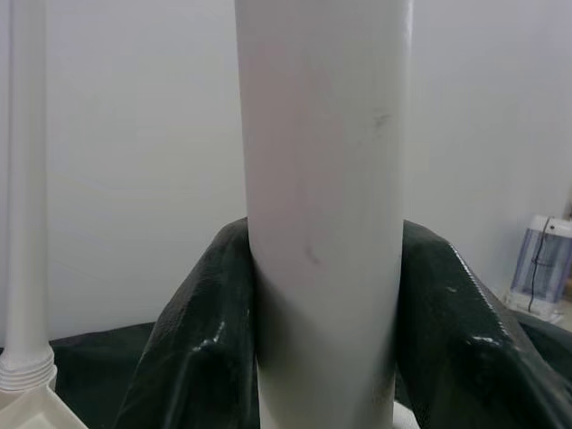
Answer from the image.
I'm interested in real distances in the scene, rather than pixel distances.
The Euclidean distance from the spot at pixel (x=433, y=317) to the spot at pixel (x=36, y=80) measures 38.7 cm.
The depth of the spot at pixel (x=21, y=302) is 34.6 cm.
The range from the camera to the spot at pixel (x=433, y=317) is 5.8 cm.
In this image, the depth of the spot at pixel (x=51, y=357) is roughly 37.3 cm.
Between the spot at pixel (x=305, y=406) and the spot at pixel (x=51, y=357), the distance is 40.2 cm.
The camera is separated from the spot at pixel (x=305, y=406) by 7.2 cm.
